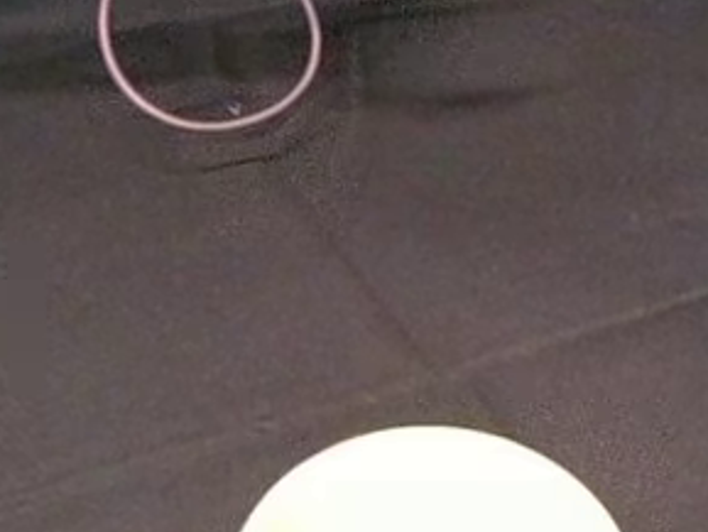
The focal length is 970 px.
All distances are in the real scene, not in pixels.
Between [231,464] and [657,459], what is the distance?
121mm

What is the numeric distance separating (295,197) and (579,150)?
0.391ft

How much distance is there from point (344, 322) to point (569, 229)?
9.7 cm

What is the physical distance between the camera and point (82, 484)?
0.266 metres

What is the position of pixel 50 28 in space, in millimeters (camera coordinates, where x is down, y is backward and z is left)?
(-117, -498, 151)

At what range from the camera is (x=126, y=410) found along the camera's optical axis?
11.37 inches

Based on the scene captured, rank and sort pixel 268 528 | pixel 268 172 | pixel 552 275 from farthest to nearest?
pixel 268 172
pixel 552 275
pixel 268 528

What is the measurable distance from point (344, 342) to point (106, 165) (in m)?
0.143

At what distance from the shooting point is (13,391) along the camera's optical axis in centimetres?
29.5

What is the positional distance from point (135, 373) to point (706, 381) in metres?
0.177

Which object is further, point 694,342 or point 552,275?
point 552,275

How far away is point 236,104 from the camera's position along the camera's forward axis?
43.3 centimetres

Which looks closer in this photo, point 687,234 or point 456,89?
point 687,234

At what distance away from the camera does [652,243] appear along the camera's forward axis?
0.350 m

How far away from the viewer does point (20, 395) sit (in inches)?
11.59

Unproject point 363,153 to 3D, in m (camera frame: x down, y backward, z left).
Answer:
(-0.045, -0.402, -0.004)

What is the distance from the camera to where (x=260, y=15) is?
503 mm

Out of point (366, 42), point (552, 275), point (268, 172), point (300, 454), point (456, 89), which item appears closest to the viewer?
point (300, 454)

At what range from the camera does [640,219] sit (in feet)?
1.189

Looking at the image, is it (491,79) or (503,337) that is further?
(491,79)

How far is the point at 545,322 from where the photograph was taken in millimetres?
316

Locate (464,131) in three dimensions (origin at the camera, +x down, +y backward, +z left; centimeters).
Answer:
(-5.6, -41.3, -4.6)
